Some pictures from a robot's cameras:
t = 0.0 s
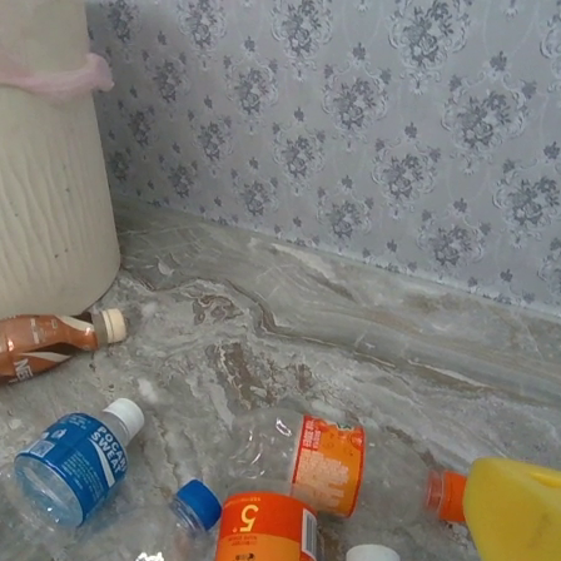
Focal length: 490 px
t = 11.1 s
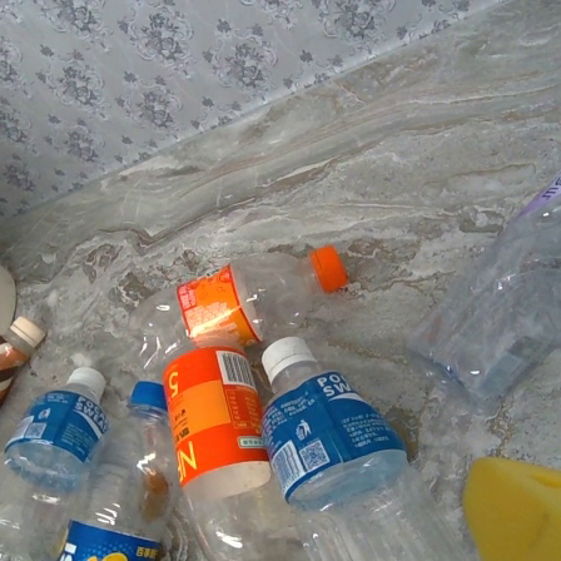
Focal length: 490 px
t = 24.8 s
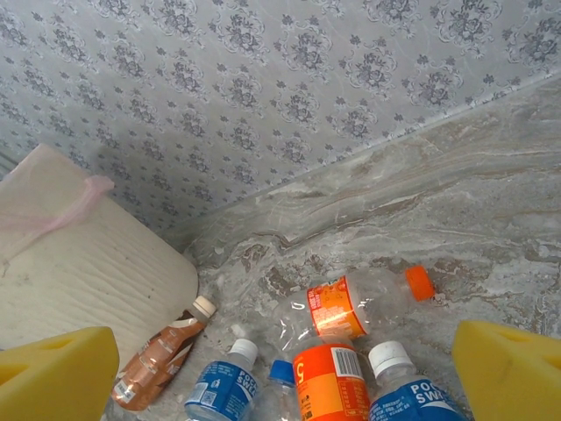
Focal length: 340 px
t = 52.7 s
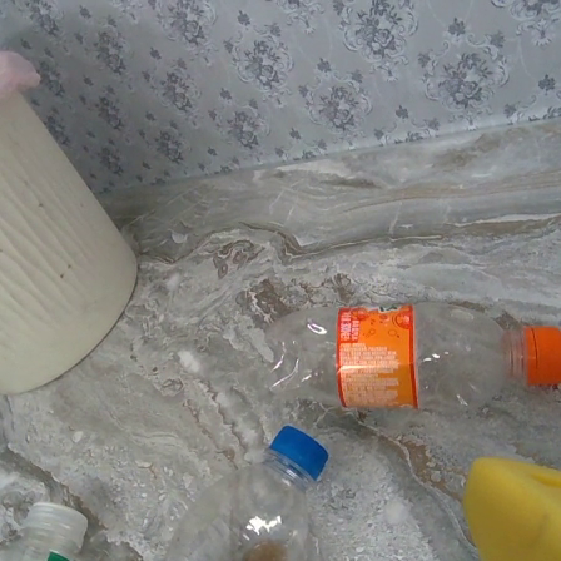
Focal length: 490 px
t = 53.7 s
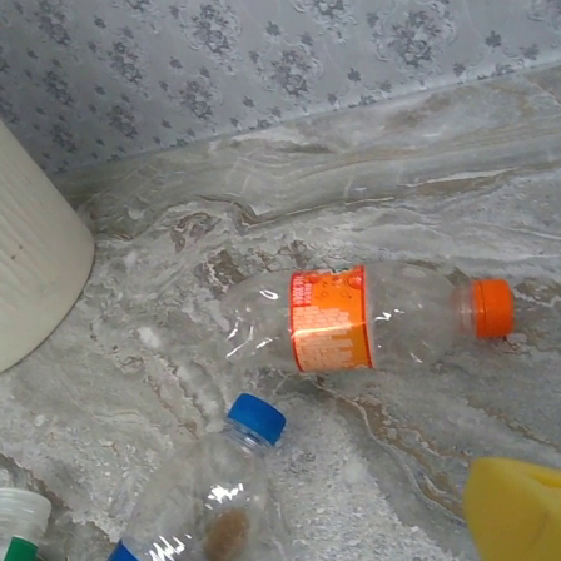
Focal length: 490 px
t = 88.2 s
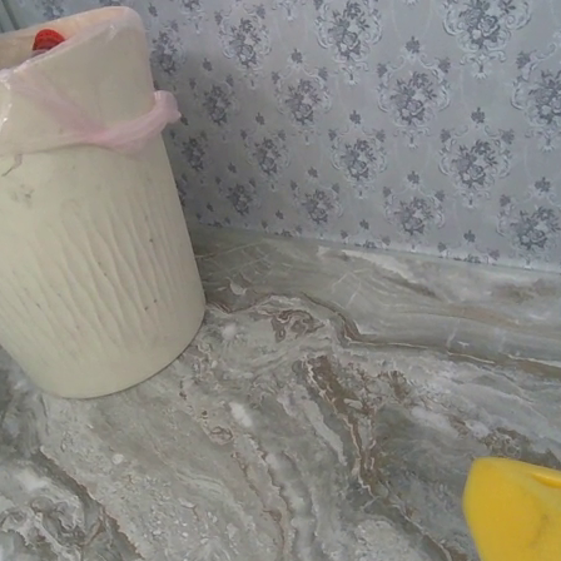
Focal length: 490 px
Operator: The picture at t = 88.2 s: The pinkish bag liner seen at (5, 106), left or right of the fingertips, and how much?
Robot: About 13.4cm left, I think.
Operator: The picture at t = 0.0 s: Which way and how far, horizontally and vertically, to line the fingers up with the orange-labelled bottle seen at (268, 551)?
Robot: Shift it 2.5cm right and 15.8cm down.
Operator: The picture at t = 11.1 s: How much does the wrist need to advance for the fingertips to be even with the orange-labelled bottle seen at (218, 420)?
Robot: 15.1cm or so.
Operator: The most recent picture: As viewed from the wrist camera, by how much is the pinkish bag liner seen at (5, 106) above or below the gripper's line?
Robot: 5.2cm up.
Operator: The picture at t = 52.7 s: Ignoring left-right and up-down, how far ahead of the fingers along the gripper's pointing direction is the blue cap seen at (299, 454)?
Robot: Looks like 12.7cm.
